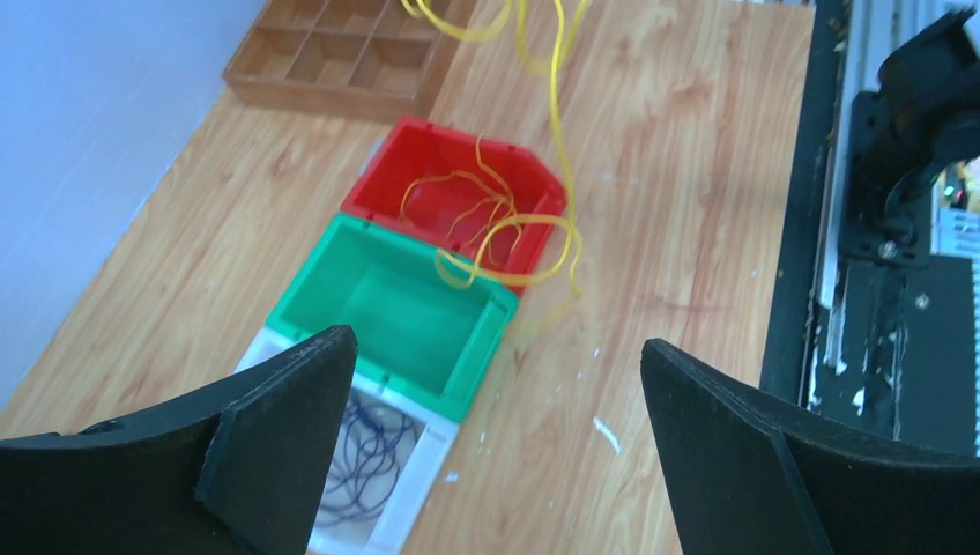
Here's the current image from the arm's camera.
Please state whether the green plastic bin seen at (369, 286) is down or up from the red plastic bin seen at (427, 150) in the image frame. Down.
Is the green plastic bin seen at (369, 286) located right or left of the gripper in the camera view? Left.
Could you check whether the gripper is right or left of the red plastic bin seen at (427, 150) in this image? Right.
